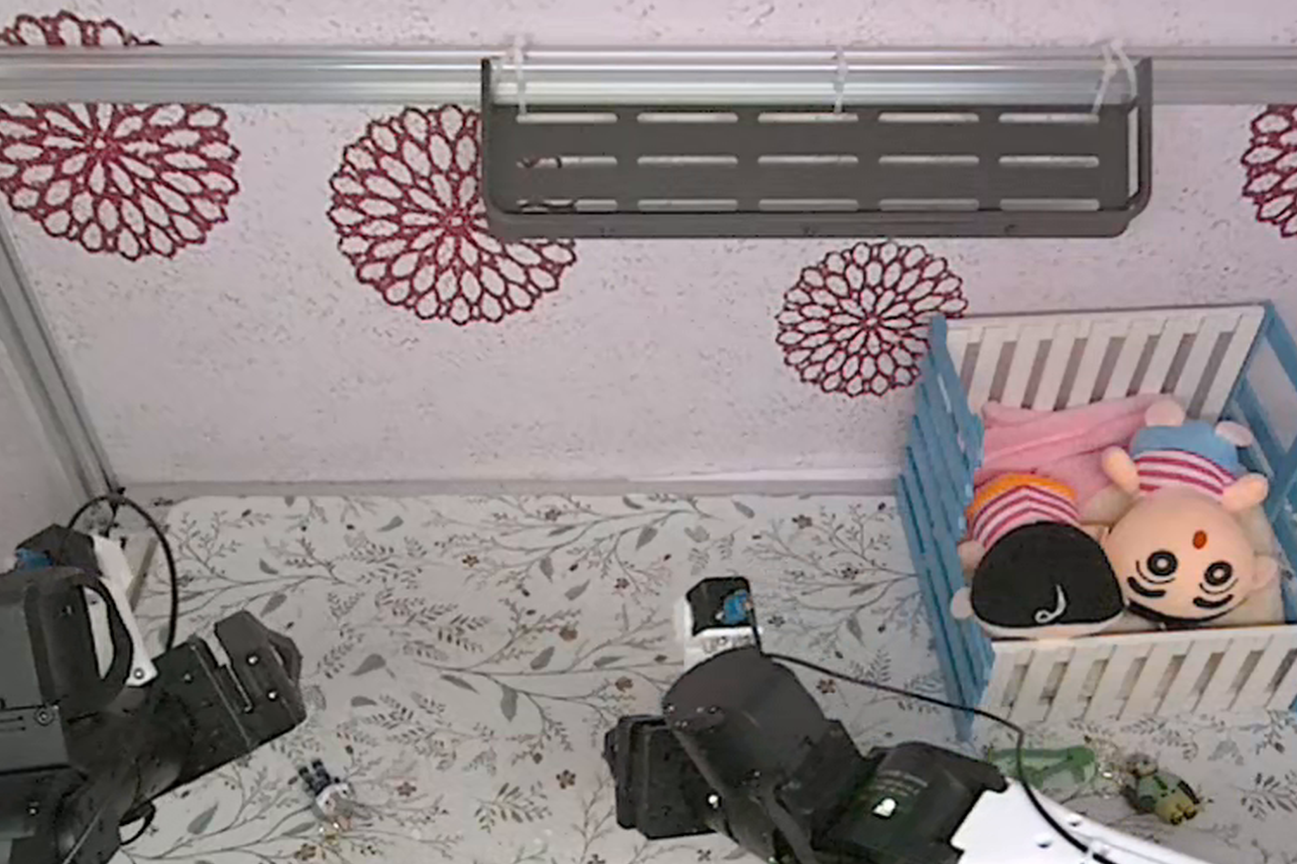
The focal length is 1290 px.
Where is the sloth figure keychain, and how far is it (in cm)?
(1166, 795), 100.9 cm
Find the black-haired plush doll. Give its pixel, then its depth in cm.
(1040, 571), 101.6 cm
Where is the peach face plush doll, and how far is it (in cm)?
(1178, 505), 104.2 cm
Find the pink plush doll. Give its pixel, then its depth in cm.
(1047, 458), 113.9 cm
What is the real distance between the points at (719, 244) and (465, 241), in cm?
21.6
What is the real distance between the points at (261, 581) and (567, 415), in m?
0.32
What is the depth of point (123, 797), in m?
0.59
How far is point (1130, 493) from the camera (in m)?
1.07
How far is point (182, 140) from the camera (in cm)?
100.8
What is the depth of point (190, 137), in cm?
100.5
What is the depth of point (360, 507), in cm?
123.9
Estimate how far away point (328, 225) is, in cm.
106.7
